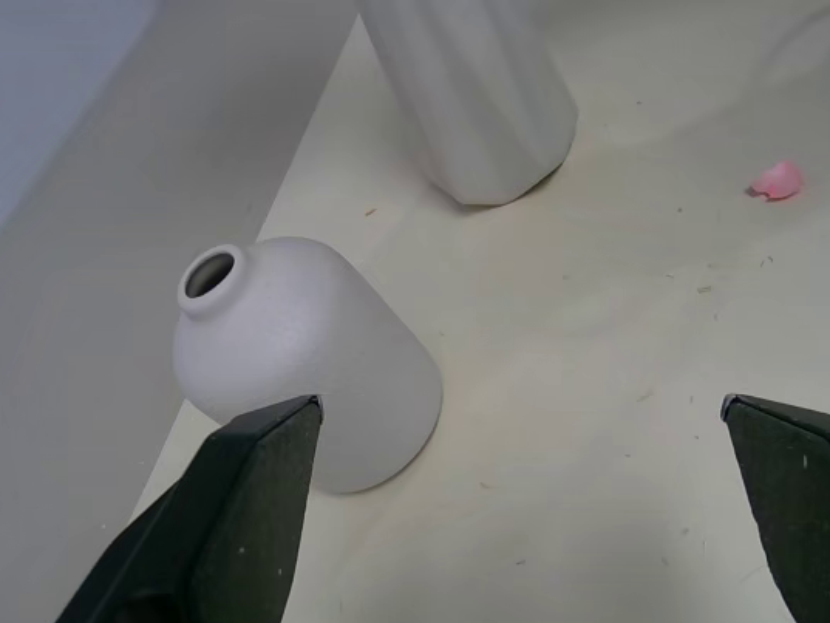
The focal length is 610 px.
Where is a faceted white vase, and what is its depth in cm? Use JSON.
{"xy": [280, 323], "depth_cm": 18.9}
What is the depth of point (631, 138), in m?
0.287
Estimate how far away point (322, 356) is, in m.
0.197
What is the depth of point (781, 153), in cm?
24.6
